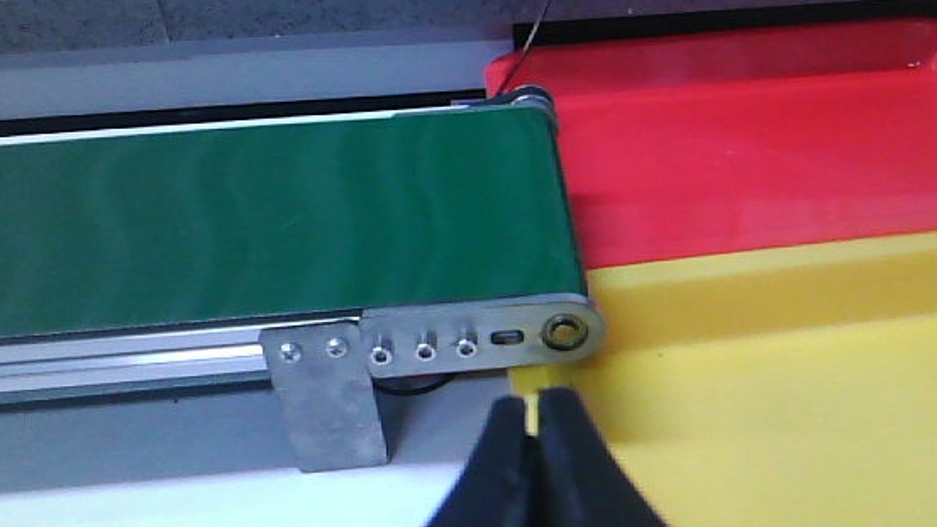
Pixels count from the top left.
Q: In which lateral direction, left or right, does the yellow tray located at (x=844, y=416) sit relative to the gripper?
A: Right.
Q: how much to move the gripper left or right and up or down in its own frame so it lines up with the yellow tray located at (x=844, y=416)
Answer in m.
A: 0.116 m to the right; 0.107 m down.
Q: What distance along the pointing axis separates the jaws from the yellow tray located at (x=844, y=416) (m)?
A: 0.178 m.
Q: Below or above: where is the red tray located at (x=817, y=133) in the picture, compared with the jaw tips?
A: Above.
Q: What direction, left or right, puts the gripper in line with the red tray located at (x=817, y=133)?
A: Right.
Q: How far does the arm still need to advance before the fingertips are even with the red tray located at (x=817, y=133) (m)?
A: 0.408 m.
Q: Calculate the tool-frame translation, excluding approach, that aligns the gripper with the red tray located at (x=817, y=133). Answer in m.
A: 0.172 m to the right; 0.053 m down.
